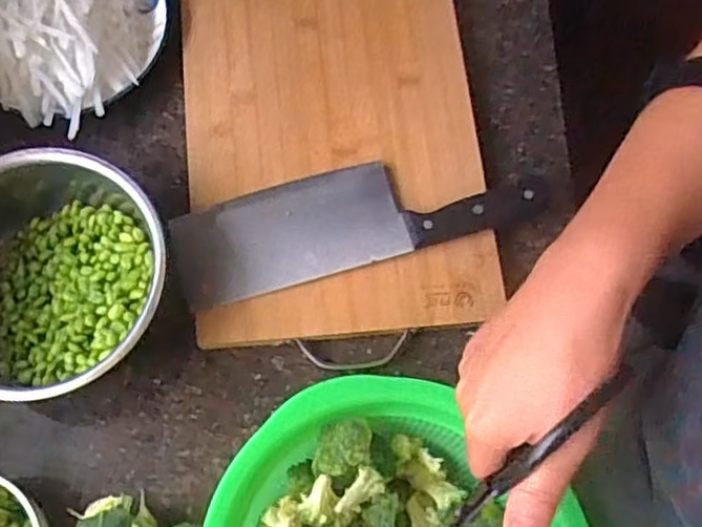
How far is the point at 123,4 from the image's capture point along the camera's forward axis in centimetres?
58.7

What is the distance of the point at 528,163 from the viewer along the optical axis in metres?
0.605

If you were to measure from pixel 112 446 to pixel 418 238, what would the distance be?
283mm

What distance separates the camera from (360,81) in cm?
60.2

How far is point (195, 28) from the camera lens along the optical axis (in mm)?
610

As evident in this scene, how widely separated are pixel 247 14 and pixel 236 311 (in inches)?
10.67

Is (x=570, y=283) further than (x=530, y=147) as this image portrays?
No

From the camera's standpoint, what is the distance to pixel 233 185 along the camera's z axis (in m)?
0.563

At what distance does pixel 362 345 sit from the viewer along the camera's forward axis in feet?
1.778

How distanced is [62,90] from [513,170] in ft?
1.237

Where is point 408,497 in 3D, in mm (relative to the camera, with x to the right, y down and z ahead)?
(40, 163, 479)

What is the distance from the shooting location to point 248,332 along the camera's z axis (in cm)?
52.5

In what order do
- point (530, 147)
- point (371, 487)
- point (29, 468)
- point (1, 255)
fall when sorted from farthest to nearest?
point (530, 147), point (1, 255), point (29, 468), point (371, 487)

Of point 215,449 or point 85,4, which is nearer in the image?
point 215,449

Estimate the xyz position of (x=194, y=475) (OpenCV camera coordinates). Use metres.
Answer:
(-0.117, 0.158, 0.499)

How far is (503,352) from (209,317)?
0.831 ft

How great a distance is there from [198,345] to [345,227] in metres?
0.149

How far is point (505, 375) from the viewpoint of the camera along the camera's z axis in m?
0.343

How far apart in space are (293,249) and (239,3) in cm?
23.7

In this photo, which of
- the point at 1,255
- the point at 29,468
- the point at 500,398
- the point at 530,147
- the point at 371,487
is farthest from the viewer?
the point at 530,147

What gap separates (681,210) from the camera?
35.2 cm

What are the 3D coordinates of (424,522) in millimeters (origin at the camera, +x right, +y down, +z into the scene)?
(50, 177, 469)

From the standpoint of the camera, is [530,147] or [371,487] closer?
[371,487]
